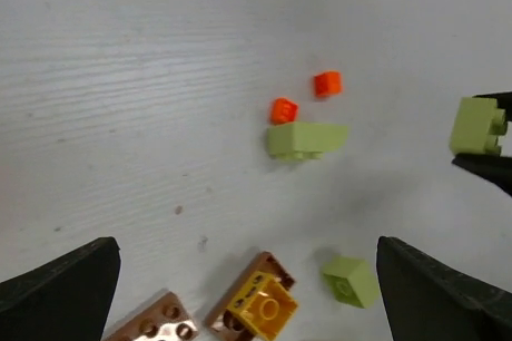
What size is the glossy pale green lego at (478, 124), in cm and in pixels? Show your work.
Physical span ~ 3.4 cm
Edge pixels: (478, 98), (478, 153)
Apparent span = 153 - 98 = 55 px
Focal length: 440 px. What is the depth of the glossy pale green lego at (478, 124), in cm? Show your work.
Depth = focal length * physical span / apparent span = 440 * 3.4 / 55 = 27.2 cm
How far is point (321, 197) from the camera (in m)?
0.333
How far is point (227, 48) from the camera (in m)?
0.292
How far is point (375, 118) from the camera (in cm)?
36.4
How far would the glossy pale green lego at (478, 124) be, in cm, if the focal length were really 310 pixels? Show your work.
Depth = focal length * physical span / apparent span = 310 * 3.4 / 55 = 19.2 cm
